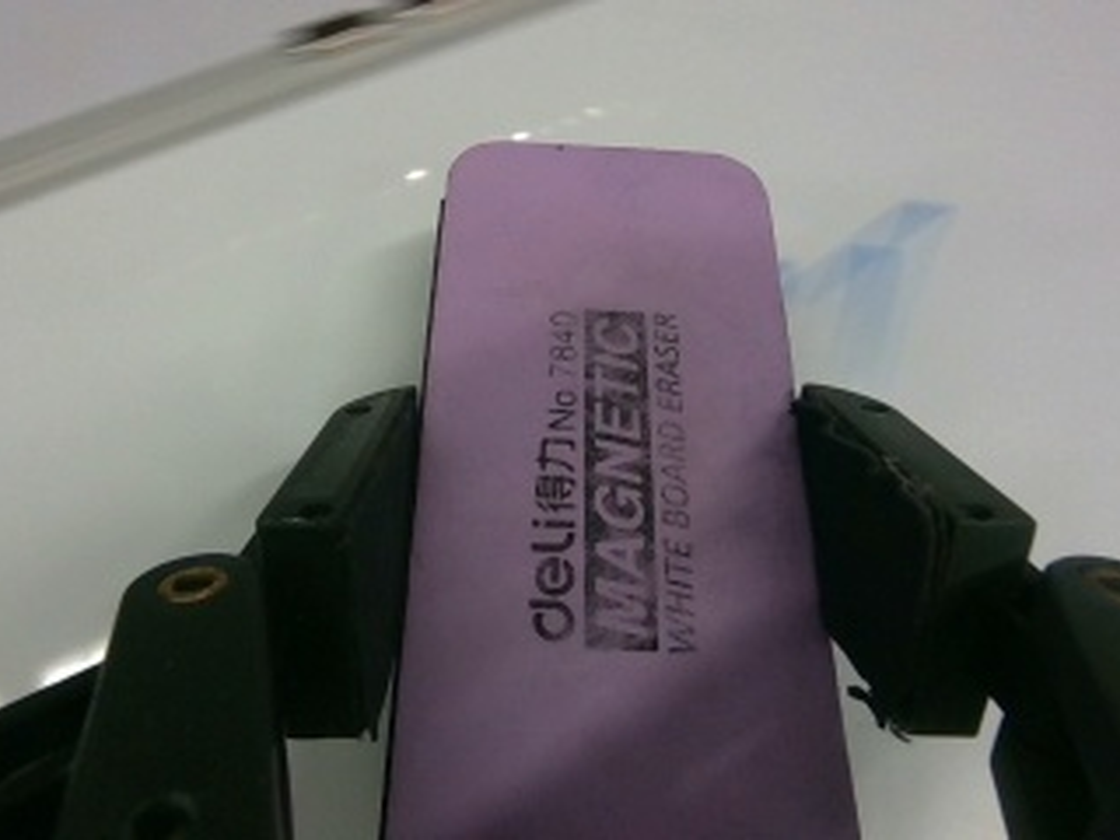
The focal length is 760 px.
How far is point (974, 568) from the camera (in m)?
0.067
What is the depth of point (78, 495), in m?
0.126
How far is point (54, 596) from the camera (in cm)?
11.9
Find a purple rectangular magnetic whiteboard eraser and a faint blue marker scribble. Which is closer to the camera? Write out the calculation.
Purple rectangular magnetic whiteboard eraser: pixel (621, 694), depth ≈ 7.7 cm
Faint blue marker scribble: pixel (852, 295), depth ≈ 14.7 cm
Compare the depths: 7.7 < 14.7
Answer: purple rectangular magnetic whiteboard eraser
